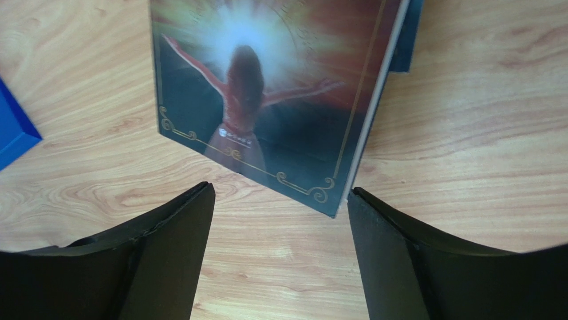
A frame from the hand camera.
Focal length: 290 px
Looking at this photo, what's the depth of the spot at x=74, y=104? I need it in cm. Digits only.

29.5

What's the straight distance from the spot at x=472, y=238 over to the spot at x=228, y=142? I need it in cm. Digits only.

17.2

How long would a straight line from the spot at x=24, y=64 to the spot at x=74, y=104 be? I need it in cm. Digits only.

7.2

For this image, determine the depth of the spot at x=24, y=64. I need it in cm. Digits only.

30.1

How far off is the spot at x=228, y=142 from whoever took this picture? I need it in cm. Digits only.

17.4

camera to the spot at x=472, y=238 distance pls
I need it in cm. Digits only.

18.8

